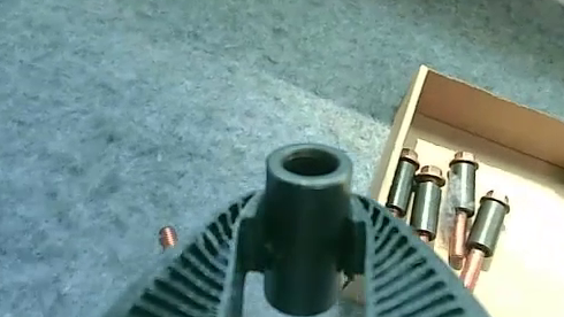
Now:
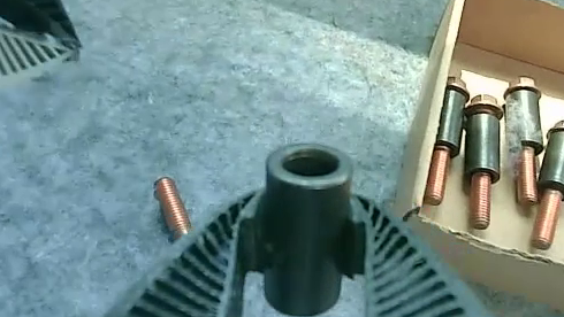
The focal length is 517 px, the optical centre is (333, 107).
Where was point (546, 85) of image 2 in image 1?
[485, 155]
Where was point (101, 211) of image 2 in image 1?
[116, 253]
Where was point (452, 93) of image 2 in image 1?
[405, 164]
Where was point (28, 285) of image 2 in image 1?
[57, 312]
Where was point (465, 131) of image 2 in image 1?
[414, 194]
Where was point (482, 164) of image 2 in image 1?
[422, 226]
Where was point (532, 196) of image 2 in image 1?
[460, 254]
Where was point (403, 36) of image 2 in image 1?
[372, 105]
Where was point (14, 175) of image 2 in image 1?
[47, 219]
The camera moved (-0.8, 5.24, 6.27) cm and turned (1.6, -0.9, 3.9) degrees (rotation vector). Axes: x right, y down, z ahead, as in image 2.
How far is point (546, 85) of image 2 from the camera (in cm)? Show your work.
Same point in image 1: (485, 155)
Lens distortion: small
Corrected for the turn = (485, 155) rotated by (-1.6, 0.9, -3.9) degrees = (498, 159)
Shift in y = 159 - 85 = 74 px
Pixels from centre = 159 - 107 = 52 px
Depth = (focal length · move down - pixels from centre · move ahead) / shift = (517 · 5.24 - 52 · 6.27) / 74 = (2709.08 - 326.04) / 74 = 2383.04 / 74 = 32.2 cm
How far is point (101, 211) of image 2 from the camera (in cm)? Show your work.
Same point in image 1: (116, 253)
Lens distortion: small
Corrected for the turn = (116, 253) rotated by (-1.6, 0.9, -3.9) degrees = (135, 282)
Shift in y = 282 - 211 = 71 px
Pixels from centre = 282 - 107 = 175 px
Depth = (focal length · move down - pixels from centre · move ahead) / shift = (517 · 5.24 - 175 · 6.27) / 71 = (2709.08 - 1097.25) / 71 = 1611.83 / 71 = 22.7 cm
